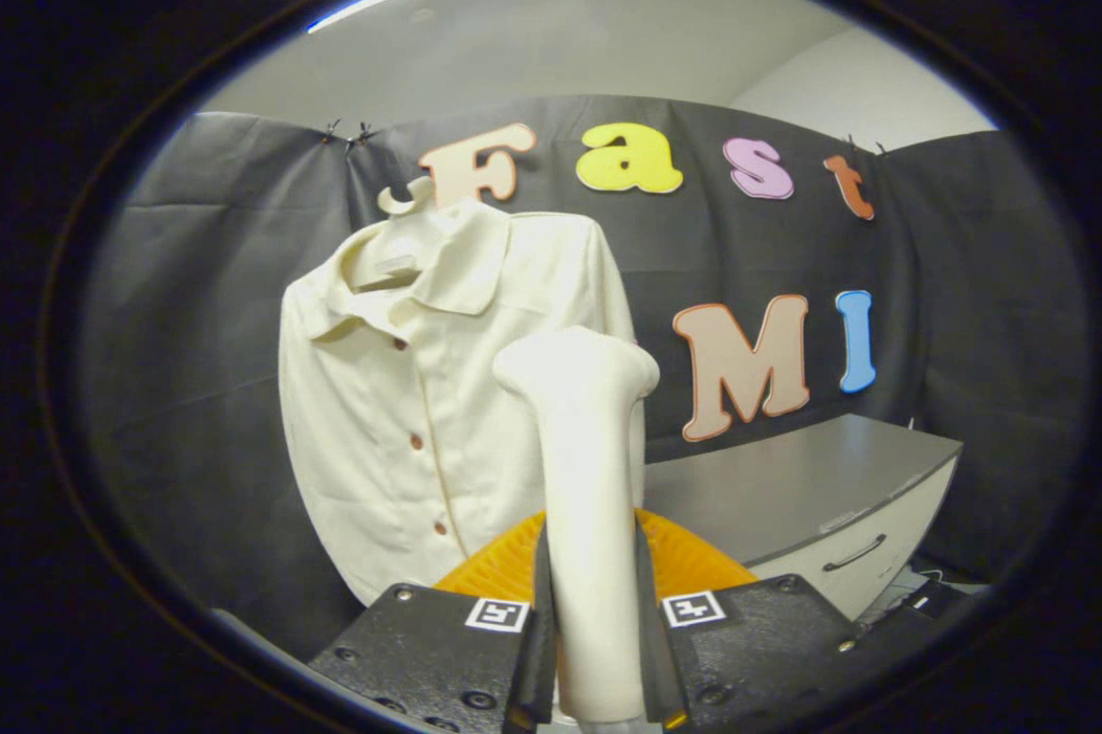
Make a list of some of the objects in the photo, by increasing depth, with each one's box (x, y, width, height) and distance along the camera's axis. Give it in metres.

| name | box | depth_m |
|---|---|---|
| cream button shirt | [279, 200, 355, 404] | 0.274 |
| yellow letter a | [576, 123, 107, 71] | 0.621 |
| brown letter M | [674, 295, 136, 147] | 0.674 |
| blue letter I | [835, 290, 41, 103] | 0.707 |

